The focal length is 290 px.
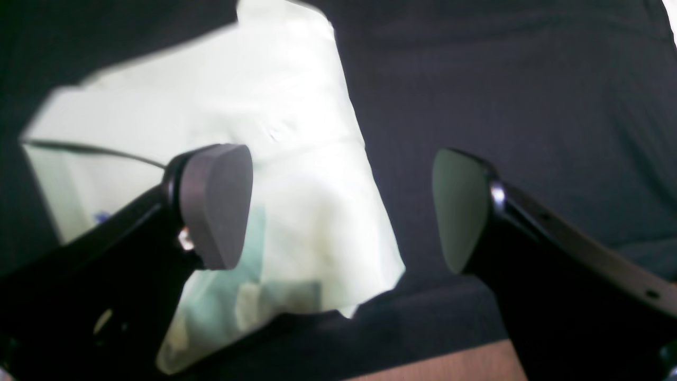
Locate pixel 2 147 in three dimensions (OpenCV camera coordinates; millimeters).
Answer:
(-236, -30, 198)

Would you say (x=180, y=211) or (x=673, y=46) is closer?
(x=180, y=211)

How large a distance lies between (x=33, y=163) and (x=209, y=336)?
172 mm

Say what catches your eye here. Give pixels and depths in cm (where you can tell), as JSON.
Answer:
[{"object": "T-shirt", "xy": [296, 174]}, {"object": "black tablecloth", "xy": [502, 105], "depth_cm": 26.8}, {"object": "thin dark cable", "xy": [89, 150]}]

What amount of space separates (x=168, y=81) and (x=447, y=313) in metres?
0.290

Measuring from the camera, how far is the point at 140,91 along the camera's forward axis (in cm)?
21.2

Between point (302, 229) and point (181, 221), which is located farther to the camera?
point (302, 229)

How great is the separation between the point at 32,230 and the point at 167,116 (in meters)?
0.121

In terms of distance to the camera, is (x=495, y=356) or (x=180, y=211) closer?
(x=180, y=211)

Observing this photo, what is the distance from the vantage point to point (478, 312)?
0.252 meters

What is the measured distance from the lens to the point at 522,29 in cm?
27.7

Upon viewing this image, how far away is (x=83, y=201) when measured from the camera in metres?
0.199

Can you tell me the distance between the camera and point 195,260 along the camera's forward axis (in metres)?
0.076

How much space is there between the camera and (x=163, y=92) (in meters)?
0.214

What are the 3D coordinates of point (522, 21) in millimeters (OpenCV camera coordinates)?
(177, -164, 278)

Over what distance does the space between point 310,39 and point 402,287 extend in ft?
0.702

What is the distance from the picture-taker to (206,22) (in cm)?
22.7

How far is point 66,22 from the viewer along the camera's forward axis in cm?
21.1
